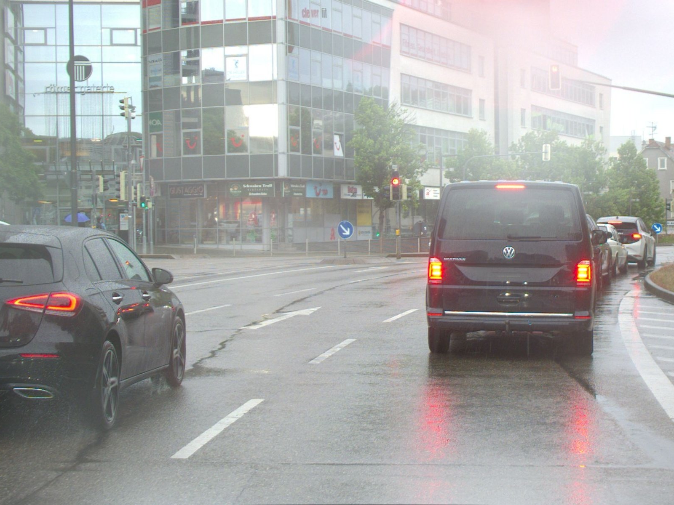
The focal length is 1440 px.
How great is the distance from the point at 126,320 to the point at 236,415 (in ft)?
6.18

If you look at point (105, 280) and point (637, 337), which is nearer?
point (105, 280)

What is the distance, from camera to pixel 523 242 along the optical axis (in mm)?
15414

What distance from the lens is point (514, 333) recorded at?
1543 centimetres

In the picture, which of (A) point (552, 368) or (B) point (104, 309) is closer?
(B) point (104, 309)

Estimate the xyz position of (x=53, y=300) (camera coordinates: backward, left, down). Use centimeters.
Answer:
(-932, 183, 31)

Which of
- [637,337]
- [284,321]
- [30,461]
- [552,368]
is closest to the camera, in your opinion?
[30,461]

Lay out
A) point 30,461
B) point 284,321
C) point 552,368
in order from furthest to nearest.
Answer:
1. point 284,321
2. point 552,368
3. point 30,461

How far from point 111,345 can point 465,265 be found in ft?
20.8

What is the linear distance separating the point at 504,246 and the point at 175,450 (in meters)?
6.80

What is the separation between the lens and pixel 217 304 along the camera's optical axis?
79.1 ft

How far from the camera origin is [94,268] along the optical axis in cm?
937

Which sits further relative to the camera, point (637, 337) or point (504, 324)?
point (637, 337)

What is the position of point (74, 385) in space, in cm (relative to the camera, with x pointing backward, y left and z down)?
(-929, 168, 85)

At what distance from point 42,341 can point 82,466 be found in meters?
0.84

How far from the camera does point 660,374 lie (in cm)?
1428

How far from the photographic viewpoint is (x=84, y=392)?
9399mm

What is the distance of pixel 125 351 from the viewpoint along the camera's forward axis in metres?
9.39

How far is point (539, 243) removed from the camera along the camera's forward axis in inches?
601

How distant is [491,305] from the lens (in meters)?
15.4

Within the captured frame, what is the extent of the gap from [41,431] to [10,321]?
73cm

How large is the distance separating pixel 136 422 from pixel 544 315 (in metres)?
6.15

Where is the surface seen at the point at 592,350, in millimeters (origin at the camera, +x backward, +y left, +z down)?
(-15219, -2697, 1026)
